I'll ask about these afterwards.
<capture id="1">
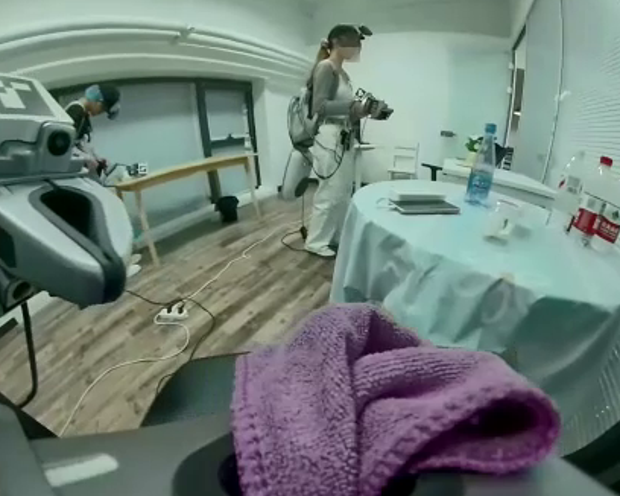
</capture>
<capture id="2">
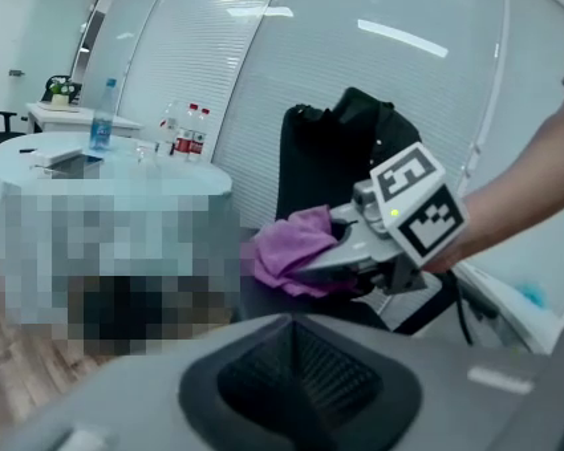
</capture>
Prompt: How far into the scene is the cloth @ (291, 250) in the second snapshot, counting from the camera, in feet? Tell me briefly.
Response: 0.7 ft.

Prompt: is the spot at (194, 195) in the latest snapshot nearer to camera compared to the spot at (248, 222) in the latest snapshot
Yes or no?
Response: yes

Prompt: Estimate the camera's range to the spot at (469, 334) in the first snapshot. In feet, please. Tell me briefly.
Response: Depth: 0.9 ft.

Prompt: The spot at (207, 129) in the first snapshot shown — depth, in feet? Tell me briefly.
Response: Estimated at 10.5 ft.

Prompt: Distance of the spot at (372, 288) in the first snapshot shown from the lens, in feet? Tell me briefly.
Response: It's roughly 1.6 ft from the lens.

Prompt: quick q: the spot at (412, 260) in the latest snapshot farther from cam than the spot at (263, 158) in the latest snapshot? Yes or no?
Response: no

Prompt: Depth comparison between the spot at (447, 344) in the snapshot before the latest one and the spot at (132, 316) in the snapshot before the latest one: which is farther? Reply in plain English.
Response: Farther: the spot at (132, 316) in the snapshot before the latest one

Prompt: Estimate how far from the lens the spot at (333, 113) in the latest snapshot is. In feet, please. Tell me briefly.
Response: Looks like 1.6 ft.

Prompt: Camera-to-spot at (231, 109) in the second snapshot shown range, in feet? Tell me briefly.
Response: 3.0 ft or so.

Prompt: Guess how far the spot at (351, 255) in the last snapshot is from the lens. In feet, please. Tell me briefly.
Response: 0.6 ft.

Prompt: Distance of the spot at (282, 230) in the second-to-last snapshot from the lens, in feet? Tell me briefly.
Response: I'd say 8.5 ft.

